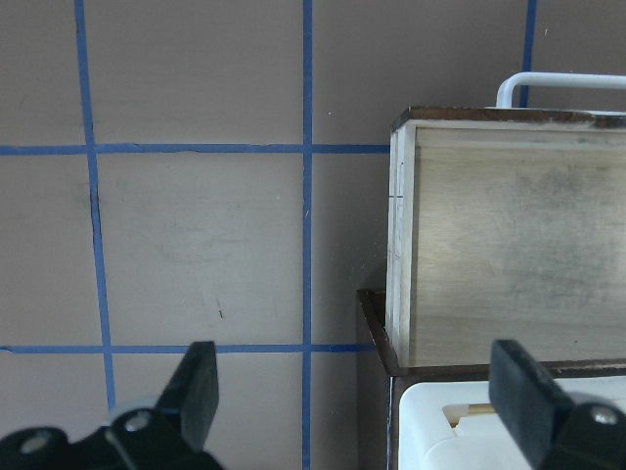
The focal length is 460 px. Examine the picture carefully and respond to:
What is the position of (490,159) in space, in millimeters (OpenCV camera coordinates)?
(150, -66, 404)

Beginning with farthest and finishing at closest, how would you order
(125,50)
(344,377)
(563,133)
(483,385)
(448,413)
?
(344,377) > (125,50) > (563,133) > (483,385) > (448,413)

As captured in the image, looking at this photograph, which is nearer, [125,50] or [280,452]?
[125,50]

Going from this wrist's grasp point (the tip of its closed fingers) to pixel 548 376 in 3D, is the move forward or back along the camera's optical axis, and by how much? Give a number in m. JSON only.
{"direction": "back", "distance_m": 0.043}

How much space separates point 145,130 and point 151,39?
0.313 feet

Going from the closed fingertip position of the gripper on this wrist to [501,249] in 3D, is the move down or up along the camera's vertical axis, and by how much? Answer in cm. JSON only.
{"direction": "up", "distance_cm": 2.5}

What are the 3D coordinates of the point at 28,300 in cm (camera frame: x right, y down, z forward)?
(-34.0, 7.7, 53.0)

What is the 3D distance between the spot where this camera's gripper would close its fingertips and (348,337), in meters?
0.399

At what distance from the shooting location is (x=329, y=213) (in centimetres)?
52.2

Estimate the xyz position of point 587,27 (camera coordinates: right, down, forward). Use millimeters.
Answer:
(289, -223, 494)

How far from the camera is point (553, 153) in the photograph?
1.329 feet

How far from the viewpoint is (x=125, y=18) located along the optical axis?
0.480 meters

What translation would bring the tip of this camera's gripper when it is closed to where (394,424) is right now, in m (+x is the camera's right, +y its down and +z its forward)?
(0.043, 0.102, 0.177)

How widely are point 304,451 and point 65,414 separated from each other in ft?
0.975

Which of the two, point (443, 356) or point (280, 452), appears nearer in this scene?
point (443, 356)

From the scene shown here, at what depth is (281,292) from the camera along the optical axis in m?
0.536

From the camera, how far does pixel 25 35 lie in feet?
1.577

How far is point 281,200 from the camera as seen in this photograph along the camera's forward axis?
20.39 inches

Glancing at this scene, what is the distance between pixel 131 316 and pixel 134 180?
6.29 inches

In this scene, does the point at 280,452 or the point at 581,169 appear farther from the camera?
the point at 280,452

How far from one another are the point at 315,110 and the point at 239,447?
41.9cm

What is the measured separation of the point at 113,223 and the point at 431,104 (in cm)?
38.0

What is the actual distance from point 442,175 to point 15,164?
457mm

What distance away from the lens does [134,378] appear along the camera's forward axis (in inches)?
21.66

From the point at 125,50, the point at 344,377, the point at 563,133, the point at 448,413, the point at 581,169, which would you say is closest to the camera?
the point at 448,413

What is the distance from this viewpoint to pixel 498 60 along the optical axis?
1.631ft

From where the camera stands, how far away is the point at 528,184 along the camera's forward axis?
0.407 meters
